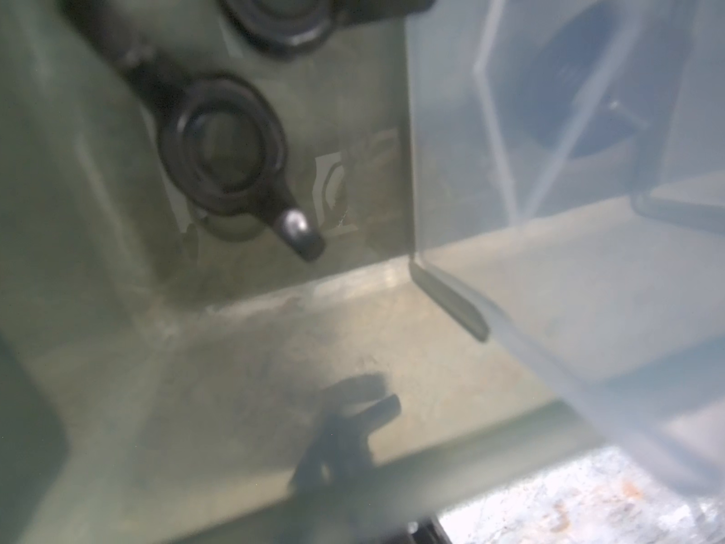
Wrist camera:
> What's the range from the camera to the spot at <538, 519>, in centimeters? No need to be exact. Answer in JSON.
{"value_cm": 15}
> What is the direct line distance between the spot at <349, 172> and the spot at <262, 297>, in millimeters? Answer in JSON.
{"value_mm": 32}
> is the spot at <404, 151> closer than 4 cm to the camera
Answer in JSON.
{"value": false}
